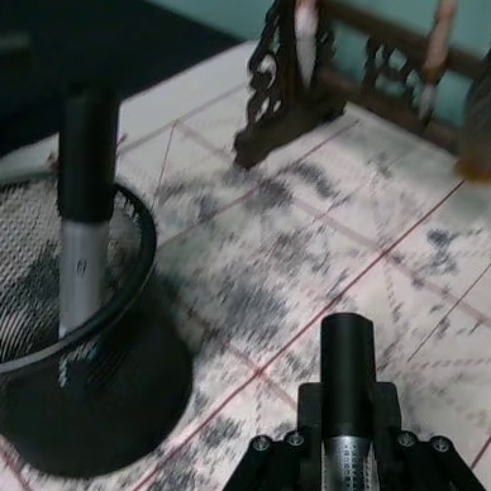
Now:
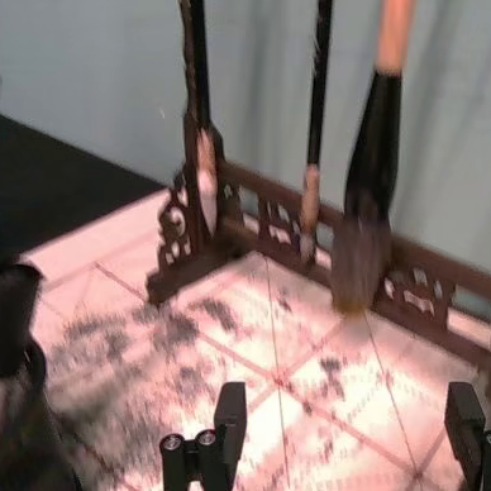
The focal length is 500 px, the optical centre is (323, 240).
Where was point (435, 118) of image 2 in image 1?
out of view
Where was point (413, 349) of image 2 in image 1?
out of view
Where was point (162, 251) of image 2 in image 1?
[251, 106]
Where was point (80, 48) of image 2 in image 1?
out of view
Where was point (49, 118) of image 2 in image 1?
out of view
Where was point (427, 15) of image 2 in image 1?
out of view
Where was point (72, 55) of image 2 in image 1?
out of view
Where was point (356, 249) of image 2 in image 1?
out of view
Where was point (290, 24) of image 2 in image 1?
out of view
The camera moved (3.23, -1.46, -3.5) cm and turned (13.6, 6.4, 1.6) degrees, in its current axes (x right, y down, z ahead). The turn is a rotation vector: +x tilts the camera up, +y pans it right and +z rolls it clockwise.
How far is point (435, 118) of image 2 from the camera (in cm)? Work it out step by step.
Same point in image 1: out of view, so can't triangulate
Estimated depth: about 34.6 cm
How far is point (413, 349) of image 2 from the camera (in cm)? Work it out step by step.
Same point in image 1: out of view, so can't triangulate
Estimated depth: about 34.7 cm
